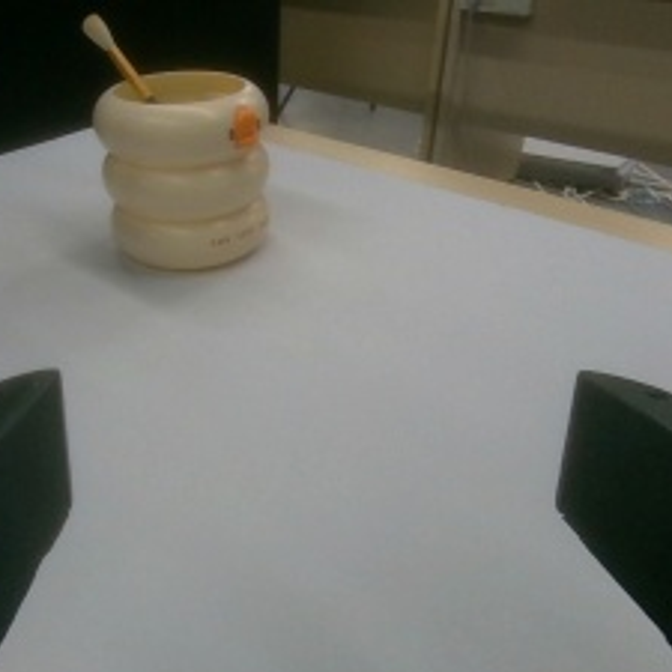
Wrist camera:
How wide does the hand have to open to take the pot (metres)? No need to be exact.
Answer: 0.10
Find the depth of the pot. Answer in metres. No need to be exact.
Answer: 0.36
